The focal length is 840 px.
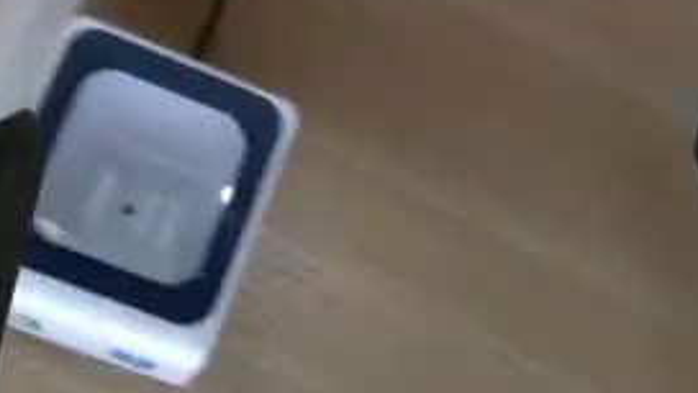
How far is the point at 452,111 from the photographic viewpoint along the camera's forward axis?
41.0 centimetres

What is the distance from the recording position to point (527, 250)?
40.5cm

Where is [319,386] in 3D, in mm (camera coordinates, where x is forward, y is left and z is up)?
(355, 13, -80)

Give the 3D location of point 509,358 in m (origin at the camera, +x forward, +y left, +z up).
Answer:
(0.388, -0.072, -0.074)

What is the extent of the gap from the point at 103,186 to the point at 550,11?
0.27m

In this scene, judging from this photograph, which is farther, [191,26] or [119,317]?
[191,26]

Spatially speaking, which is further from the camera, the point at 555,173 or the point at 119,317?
the point at 555,173

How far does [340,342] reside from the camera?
363mm

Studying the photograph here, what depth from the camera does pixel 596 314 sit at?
16.07 inches

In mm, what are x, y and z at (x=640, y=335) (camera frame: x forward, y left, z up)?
(413, -140, -67)

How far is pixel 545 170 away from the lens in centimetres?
42.0

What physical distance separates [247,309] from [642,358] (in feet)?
0.64

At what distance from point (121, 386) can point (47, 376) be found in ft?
0.10

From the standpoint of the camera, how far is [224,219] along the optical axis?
0.29m

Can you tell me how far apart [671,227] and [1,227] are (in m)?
0.39

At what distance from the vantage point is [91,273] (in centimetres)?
27.4

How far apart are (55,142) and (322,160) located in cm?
13.3

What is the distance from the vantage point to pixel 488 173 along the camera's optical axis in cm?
40.9

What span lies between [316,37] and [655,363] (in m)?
0.23

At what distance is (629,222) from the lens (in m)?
0.43
